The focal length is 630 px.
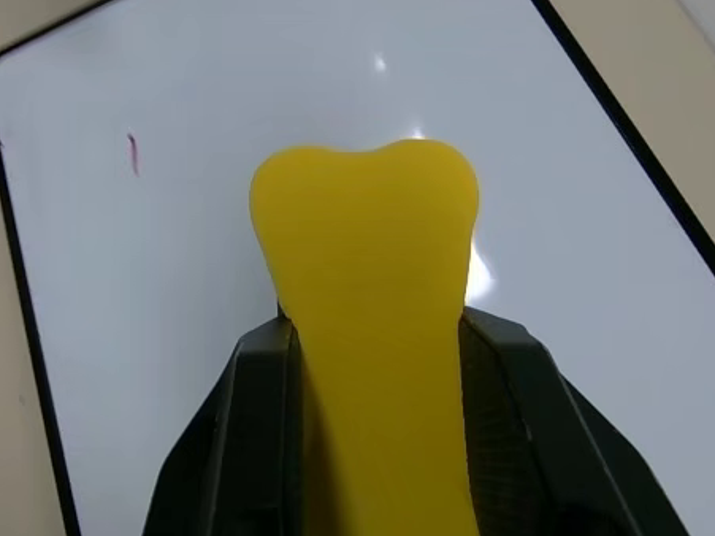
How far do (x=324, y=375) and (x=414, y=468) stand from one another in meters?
0.02

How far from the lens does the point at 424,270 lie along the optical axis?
9.9cm

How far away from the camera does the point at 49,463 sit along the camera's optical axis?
191mm

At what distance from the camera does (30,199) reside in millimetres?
217

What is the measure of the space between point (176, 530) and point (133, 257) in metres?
0.16

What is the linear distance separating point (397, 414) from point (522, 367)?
0.02m

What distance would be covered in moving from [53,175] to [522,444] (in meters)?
0.20

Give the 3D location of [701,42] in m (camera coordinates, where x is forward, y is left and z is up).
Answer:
(0.209, -0.111, 0.073)

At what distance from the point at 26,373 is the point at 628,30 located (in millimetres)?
228

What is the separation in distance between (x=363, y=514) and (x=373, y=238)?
4.1cm

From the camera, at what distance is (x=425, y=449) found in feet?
0.30

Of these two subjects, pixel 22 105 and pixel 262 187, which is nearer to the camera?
pixel 262 187

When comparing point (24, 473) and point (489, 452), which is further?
point (24, 473)

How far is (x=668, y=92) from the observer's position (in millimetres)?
203

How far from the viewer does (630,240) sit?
0.18m

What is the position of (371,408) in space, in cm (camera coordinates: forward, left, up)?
(9.3, -0.2, -2.1)

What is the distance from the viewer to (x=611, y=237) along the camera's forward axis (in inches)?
7.32

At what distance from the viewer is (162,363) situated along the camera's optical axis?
193 millimetres

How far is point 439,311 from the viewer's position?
3.84 inches

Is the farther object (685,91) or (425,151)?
(685,91)

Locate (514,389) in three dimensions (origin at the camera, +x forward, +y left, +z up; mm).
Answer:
(74, -18, -14)
